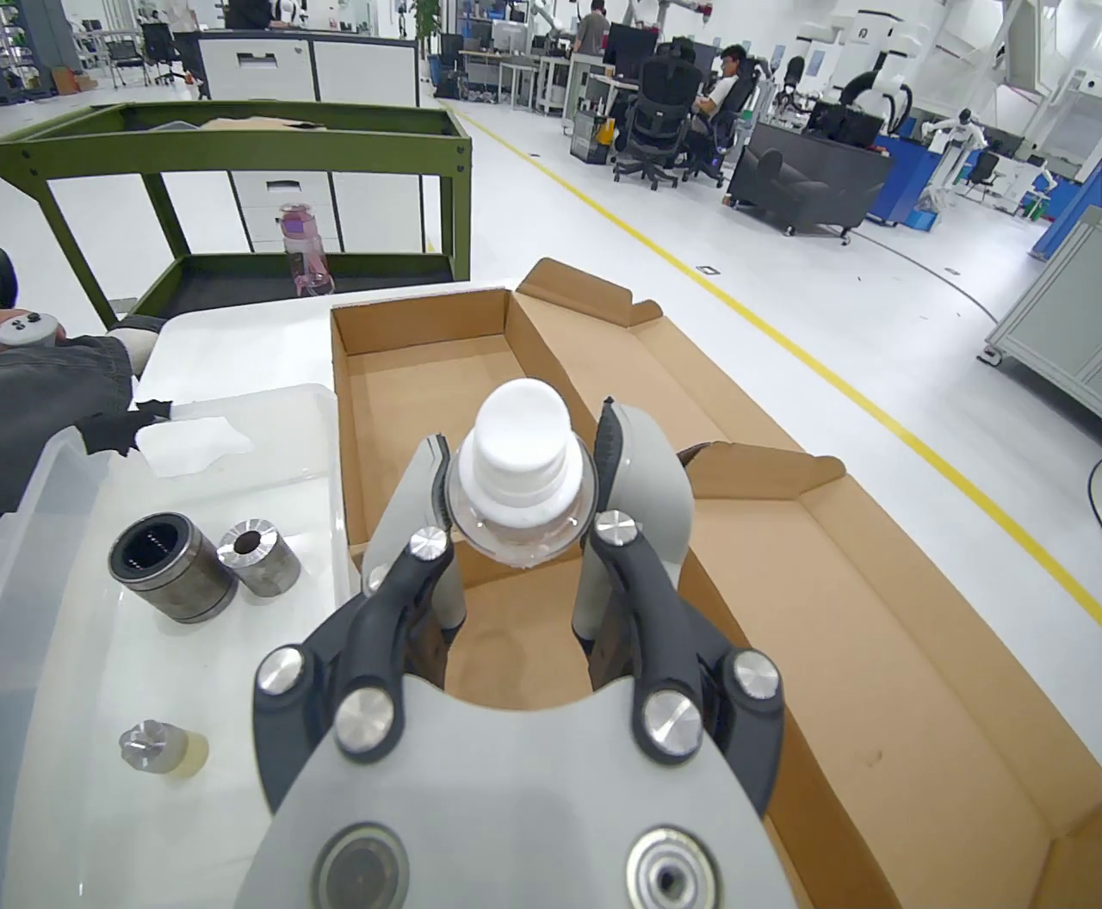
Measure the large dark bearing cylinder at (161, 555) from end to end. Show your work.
Actual span ≈ 8.3 cm
Opposite edges: (125, 530), (228, 602)
Span in pixels = √((228 − 125)² + (602 − 530)²) = 126 px
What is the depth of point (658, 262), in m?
2.410
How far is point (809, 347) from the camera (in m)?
1.909
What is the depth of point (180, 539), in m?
0.257
